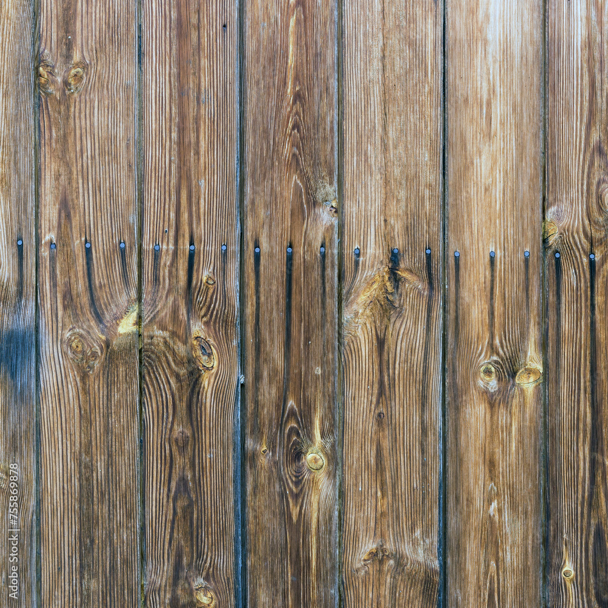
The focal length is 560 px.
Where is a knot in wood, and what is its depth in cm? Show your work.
Location: (82, 350)
Edge pixels: (69, 331), (94, 368)
Size in pixels = sqrt((94 - 69)**2 + (368 - 331)**2) = 45 px
Real size ~ 5.5 cm
Depth = focal length * real size / size in pixels = 560 * 5.5 / 45 = 68.4 cm
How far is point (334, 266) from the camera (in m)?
0.68
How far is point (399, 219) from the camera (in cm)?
68.6
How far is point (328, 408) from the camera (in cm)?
68.0
